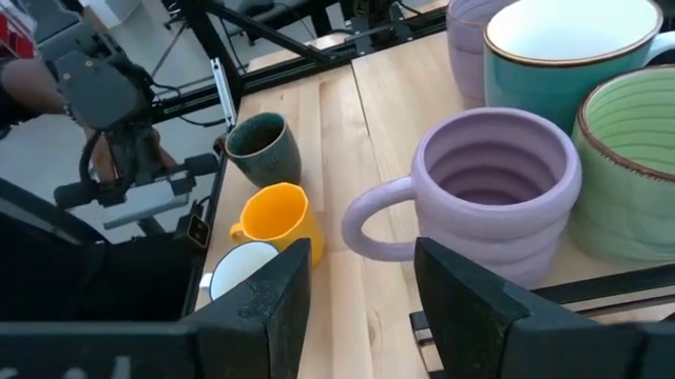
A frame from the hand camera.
Question: To push the dark mug seen at (261,167) toward the ribbed lavender mug seen at (490,184), should I put my hand on the right or left side of the dark mug seen at (261,167), as seen from the camera?
Answer: left

Question: To correct an aim that landed on the dark mug seen at (261,167) when the ribbed lavender mug seen at (490,184) was the target, which way in the image should it move, right or left?
Answer: right

Question: When a scanner sweeps this picture from top to bottom, does it reach the dark mug seen at (261,167) earlier than the blue mug seen at (563,43)?
Answer: no

Question: Moving the blue mug seen at (563,43) which way, left or right, would make it more off-centre in the picture?
Answer: right

Question: After exchanging the positions of the dark mug seen at (261,167) and the ribbed lavender mug seen at (490,184), would the camera see the ribbed lavender mug seen at (490,184) as the more distant of the two?
Answer: yes

Question: If the photo were a map with north at the top, would the blue mug seen at (563,43) be north of the dark mug seen at (261,167)?
Answer: yes

